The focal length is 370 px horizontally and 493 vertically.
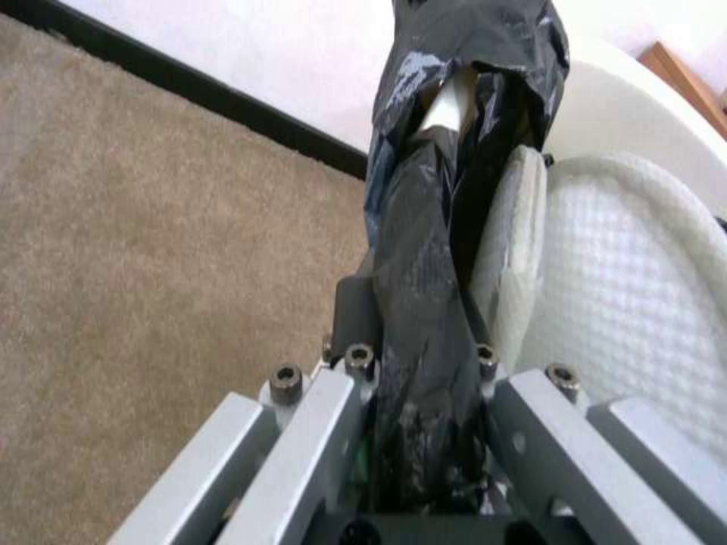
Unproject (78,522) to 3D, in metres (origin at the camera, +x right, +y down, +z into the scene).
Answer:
(-0.288, 0.193, 0.372)

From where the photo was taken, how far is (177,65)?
629 mm

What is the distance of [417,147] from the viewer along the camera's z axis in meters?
0.133

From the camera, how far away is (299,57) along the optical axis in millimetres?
629

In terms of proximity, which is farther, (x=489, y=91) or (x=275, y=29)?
(x=275, y=29)

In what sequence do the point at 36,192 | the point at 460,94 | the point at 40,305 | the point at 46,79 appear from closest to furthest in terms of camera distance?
the point at 460,94, the point at 40,305, the point at 36,192, the point at 46,79

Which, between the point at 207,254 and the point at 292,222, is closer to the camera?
the point at 207,254

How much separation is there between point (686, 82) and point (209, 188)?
0.772 m

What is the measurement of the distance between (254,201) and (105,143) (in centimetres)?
22.6

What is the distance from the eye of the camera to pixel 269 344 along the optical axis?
0.549 metres

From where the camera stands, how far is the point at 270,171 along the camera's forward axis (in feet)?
2.264

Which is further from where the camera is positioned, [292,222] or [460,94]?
[292,222]

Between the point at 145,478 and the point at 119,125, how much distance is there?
0.411 metres

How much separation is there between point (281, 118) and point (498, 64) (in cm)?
62.0

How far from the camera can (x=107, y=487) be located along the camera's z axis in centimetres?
39.4

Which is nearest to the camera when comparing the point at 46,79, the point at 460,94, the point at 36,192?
the point at 460,94

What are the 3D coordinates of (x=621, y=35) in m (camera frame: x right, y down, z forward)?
(0.437, -0.296, 0.617)

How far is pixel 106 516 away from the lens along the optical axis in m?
0.384

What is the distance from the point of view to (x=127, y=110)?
1.959 feet

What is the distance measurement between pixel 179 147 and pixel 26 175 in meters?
0.200

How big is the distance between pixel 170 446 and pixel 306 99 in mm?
479

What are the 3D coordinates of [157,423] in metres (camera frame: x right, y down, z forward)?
(-0.245, 0.138, 0.440)

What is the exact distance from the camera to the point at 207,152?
0.640 m
